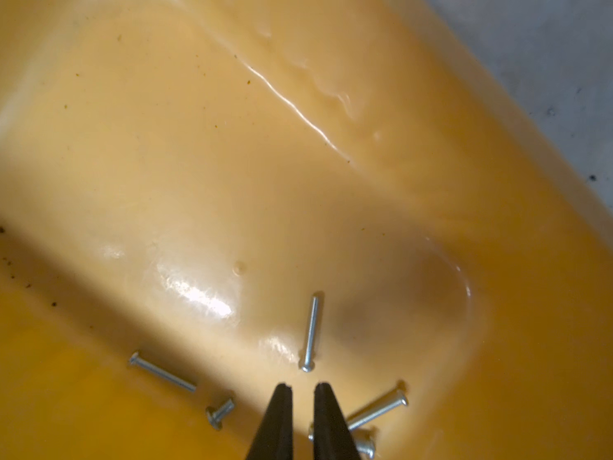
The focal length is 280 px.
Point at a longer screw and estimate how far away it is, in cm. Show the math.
Pixel: (136, 361)
Opposite edges: (131, 357), (196, 385)
Span in the image = sqrt((196 - 131)**2 + (385 - 357)**2) = 71 px
Real span ~ 3.2 cm
Distance from the camera = focal length * real span / span in the image = 280 * 3.2 / 71 = 12.6 cm
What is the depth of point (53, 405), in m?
0.101
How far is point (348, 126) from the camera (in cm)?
10.8
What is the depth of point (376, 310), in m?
0.130
